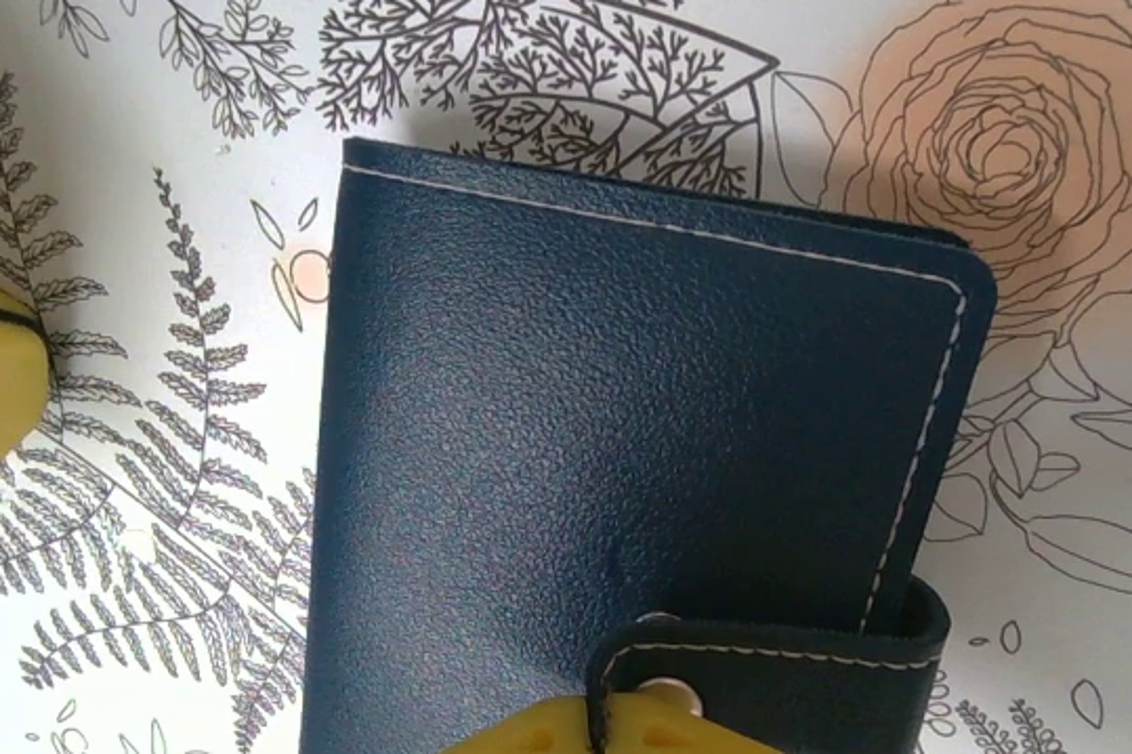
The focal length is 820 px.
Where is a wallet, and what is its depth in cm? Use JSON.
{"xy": [637, 427], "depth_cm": 9.4}
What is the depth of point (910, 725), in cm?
9.4
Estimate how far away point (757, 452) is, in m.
0.091
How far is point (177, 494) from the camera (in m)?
0.132
